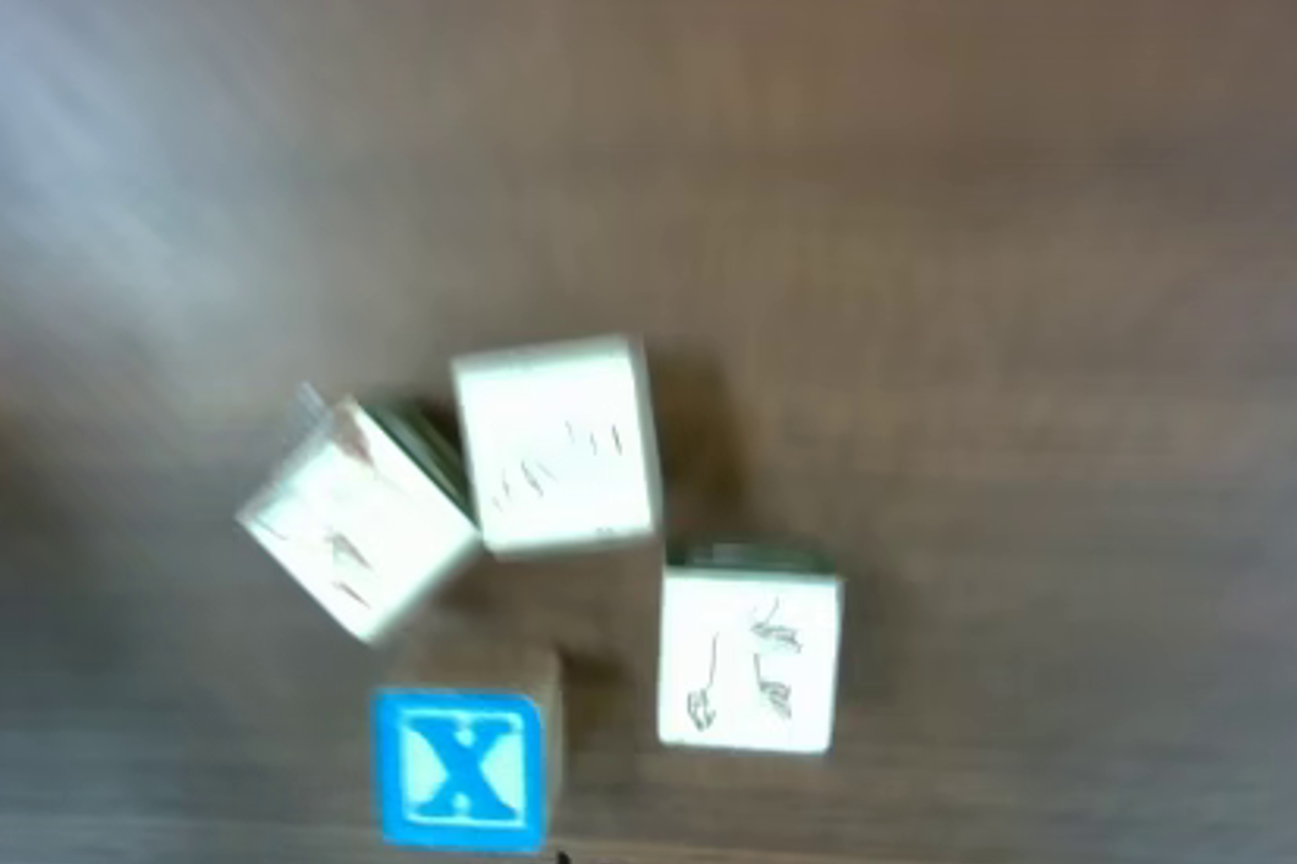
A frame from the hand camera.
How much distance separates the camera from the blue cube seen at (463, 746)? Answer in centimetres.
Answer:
About 18 centimetres.
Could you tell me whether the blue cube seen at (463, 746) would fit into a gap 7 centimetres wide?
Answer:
Yes.
